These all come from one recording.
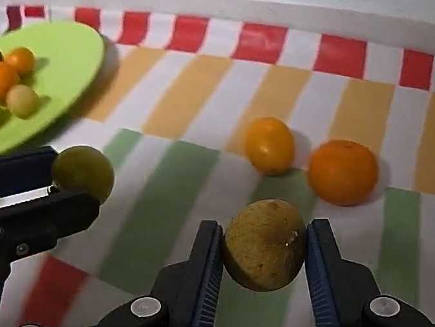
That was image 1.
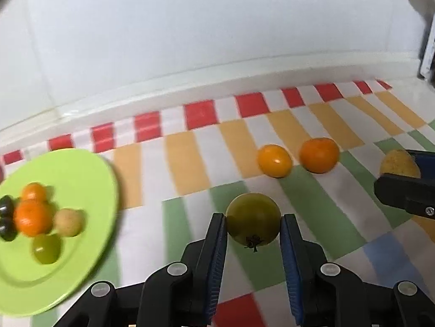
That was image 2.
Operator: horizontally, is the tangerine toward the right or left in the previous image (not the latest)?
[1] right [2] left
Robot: [1]
